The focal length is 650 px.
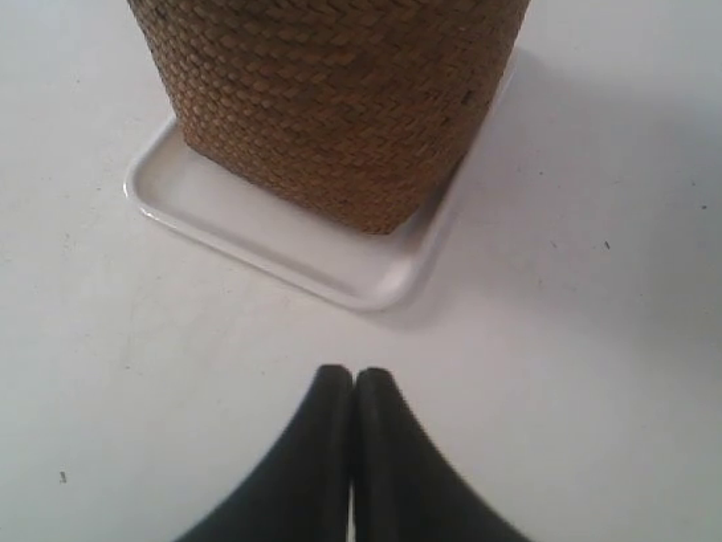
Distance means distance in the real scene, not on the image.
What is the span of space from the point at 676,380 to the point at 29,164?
1.340ft

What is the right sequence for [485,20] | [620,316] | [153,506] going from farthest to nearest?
[620,316]
[153,506]
[485,20]

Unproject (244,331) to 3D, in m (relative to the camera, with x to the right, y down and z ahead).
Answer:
(-0.065, 0.034, 0.366)

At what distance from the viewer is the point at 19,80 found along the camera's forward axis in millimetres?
457

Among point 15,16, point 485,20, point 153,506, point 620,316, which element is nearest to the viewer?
point 485,20

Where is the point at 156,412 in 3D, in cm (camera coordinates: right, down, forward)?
(-10.6, 7.3, 34.2)

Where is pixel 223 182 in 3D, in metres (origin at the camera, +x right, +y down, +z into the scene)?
(-0.089, -0.057, 0.417)

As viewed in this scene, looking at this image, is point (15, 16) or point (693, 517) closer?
point (693, 517)

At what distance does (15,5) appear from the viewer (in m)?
0.50

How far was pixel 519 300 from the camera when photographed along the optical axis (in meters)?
0.38

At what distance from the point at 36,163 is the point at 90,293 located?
0.11m

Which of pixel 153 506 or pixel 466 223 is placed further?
pixel 466 223

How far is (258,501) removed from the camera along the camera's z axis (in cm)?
7.6

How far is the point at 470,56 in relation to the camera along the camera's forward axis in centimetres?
28.4

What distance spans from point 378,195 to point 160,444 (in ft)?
0.56

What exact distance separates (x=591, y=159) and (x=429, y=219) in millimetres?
122

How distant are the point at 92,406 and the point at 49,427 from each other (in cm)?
2.2

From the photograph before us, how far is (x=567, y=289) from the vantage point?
15.24 inches

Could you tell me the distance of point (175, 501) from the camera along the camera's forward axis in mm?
321

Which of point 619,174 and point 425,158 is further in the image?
point 619,174

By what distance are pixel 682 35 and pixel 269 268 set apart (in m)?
0.37

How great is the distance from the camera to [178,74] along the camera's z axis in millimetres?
321

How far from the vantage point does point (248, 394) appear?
0.35 meters
